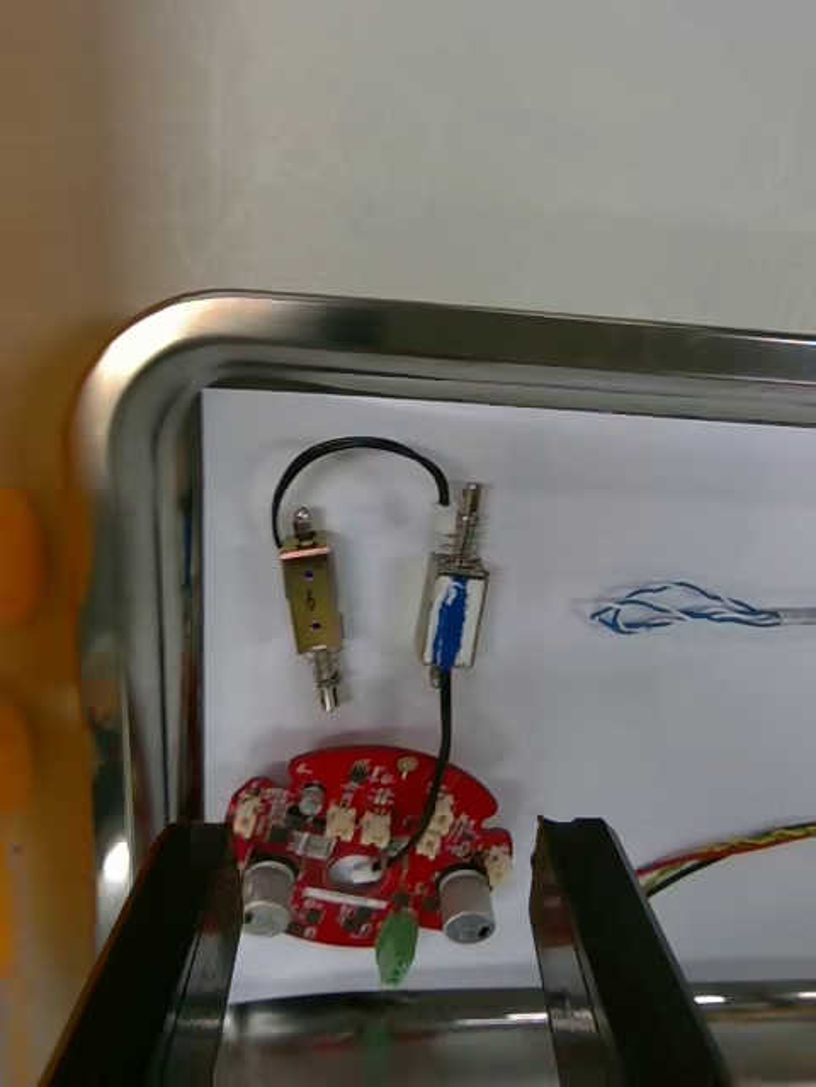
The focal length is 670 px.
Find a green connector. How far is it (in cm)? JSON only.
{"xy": [398, 941], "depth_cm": 21.4}
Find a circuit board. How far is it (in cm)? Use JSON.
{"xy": [330, 812], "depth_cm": 19.6}
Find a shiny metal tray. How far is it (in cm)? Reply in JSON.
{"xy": [136, 444], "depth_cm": 15.9}
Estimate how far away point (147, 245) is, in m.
0.17
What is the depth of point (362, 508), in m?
0.19
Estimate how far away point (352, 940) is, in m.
0.23
